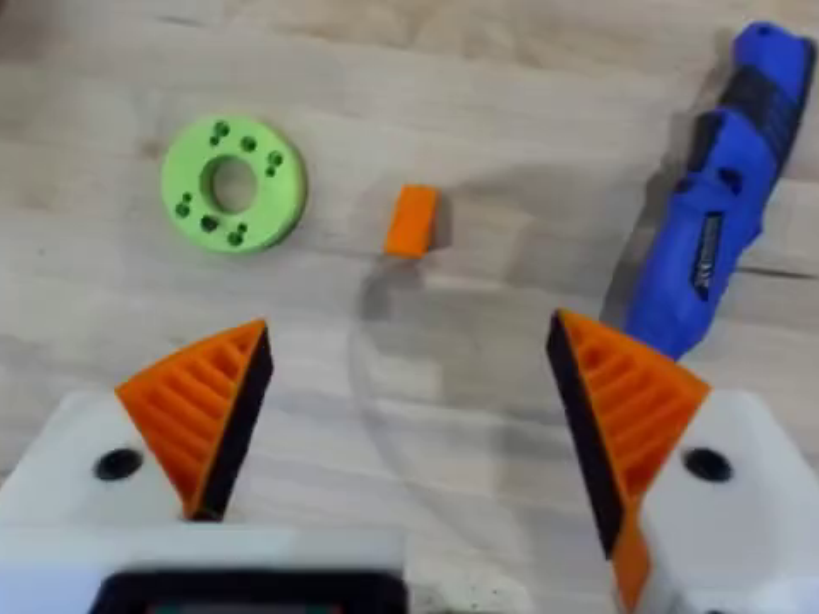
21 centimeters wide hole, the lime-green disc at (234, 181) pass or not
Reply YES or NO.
YES
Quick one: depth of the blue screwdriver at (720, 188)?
That's 34.9 centimeters.
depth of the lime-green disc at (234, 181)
It's roughly 41.0 centimeters from the lens.
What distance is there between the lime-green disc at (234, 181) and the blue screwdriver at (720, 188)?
Approximately 29.5 centimeters.
